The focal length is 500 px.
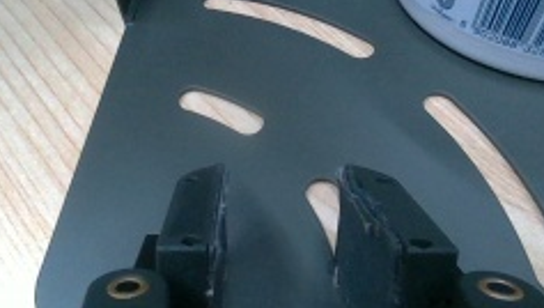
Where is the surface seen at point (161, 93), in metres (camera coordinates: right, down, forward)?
(-0.031, -0.017, 0.141)

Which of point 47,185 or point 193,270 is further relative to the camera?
point 47,185

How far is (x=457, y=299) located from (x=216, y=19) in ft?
0.387

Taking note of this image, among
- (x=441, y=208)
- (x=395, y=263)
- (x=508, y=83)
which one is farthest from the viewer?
(x=508, y=83)

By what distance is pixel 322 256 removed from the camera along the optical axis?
111 mm

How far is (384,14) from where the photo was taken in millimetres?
155

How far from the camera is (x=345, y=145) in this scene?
12.8 centimetres

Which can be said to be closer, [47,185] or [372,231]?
[372,231]

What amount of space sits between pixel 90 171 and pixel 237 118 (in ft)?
0.134

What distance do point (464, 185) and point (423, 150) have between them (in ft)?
0.042

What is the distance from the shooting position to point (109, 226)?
11.6 centimetres

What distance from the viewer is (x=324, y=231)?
0.375 ft

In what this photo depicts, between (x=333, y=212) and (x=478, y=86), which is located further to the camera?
(x=478, y=86)

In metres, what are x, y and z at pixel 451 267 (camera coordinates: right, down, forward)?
(0.024, 0.015, 0.067)

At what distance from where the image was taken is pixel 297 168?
12.4 centimetres

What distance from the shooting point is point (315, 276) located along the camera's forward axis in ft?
0.354

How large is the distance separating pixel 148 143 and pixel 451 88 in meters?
0.082

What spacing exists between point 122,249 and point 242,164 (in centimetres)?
3.6

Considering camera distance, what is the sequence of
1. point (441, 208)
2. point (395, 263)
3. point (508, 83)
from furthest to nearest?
point (508, 83) > point (441, 208) > point (395, 263)

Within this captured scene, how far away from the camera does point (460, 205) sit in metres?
0.117

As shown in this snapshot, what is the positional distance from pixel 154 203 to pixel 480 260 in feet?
0.245

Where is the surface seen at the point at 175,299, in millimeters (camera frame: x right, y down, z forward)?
(-14, 21, 69)

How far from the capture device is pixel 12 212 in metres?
0.120
